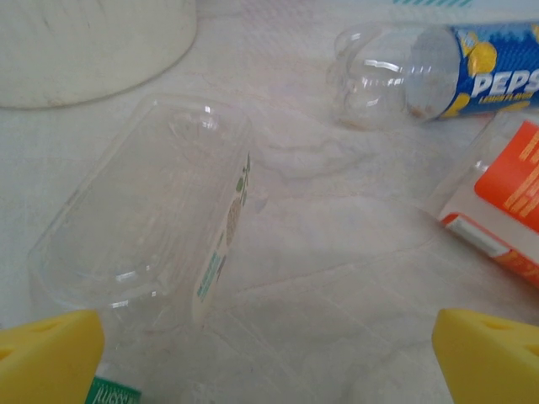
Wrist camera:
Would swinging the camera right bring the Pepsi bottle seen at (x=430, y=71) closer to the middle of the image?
yes

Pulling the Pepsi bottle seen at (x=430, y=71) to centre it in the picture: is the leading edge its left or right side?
left

